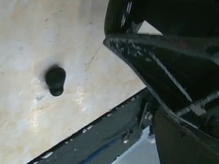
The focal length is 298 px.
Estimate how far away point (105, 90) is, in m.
0.344
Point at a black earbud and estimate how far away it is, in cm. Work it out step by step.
Location: (55, 80)
Opposite edges: (51, 65), (61, 94)
Size in pixels = sqrt((61 - 51)^2 + (94 - 65)^2) = 31 px
True size ≈ 2.7 cm
Distance = focal length * true size / size in pixels = 298 * 2.7 / 31 = 26.0 cm
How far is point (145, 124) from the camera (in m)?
0.488
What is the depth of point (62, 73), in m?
0.257
